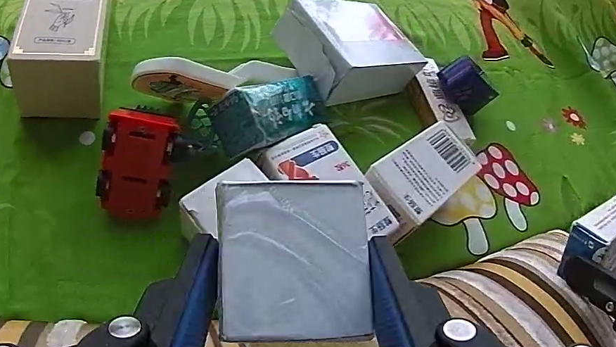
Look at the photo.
Query: which is tinier in reality, the tall beige box at (60, 35) or the red toy car at (139, 163)?
Result: red toy car
Query: If the robot picked up the tall beige box at (60, 35), would it need to carry it left or right to reach the silver-grey box at (294, 257)?
Result: right
Query: Would the red toy car at (139, 163) have to shift to the right or to the left to be centred horizontally in the shot?
Result: right
Query: For the silver-grey box at (294, 257) to reach the red toy car at (139, 163), which vertical direction in the image does it need to move?
Result: up
Query: Is the silver-grey box at (294, 257) too wide relative to a 2 centimetres gripper opening?
Result: Yes
Query: camera-relative depth of the silver-grey box at (294, 257) versus the red toy car at (139, 163): farther or closer?
Result: closer
Query: which direction in depth does the silver-grey box at (294, 257) travel to get to the tall beige box at (60, 35): farther from the camera or closer to it?
Result: farther
